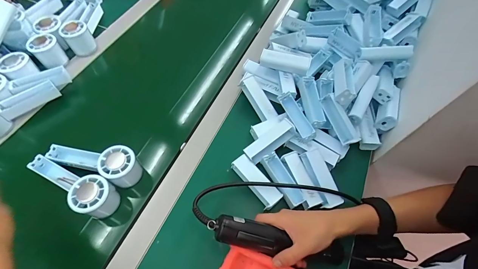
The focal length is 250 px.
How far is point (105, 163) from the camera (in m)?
0.405
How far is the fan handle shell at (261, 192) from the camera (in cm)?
44.0
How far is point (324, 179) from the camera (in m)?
0.417
